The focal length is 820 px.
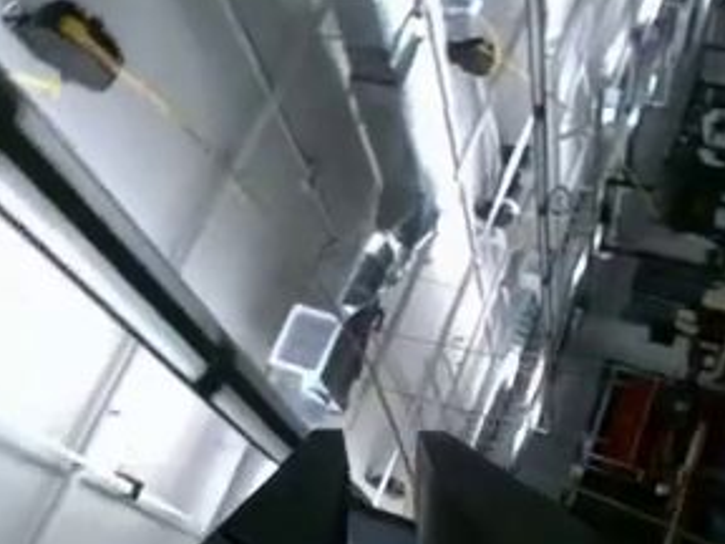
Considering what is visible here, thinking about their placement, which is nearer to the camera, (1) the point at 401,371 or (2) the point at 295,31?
(2) the point at 295,31

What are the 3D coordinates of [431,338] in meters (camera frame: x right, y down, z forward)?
(0.440, 0.443, 5.409)

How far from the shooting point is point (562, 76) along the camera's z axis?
5432mm

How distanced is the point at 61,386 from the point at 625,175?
4164mm

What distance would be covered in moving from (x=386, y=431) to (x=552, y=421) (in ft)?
4.554

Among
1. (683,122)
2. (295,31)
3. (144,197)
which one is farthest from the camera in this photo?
(683,122)

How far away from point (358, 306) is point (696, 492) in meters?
2.793

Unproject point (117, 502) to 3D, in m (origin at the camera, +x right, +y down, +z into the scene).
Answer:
(-1.042, 0.975, 3.347)

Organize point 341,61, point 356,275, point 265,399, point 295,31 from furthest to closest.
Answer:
point 356,275, point 341,61, point 295,31, point 265,399

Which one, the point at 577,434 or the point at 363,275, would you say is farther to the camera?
the point at 577,434

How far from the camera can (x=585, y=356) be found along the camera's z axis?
228.39 inches

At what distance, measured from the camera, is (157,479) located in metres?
3.541

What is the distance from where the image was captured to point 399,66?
13.131ft

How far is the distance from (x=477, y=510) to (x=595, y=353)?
5.944m

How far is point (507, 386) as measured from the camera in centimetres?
592.3

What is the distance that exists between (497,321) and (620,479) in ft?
4.584

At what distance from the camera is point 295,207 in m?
3.948

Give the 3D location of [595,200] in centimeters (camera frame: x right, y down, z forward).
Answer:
(158.3, -48.3, 580.4)

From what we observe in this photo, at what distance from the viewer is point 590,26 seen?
214.16 inches

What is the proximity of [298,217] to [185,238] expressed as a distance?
82.9cm

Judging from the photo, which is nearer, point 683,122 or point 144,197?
point 144,197

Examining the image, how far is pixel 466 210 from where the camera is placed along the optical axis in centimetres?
522.2

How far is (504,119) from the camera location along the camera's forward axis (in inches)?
206.87
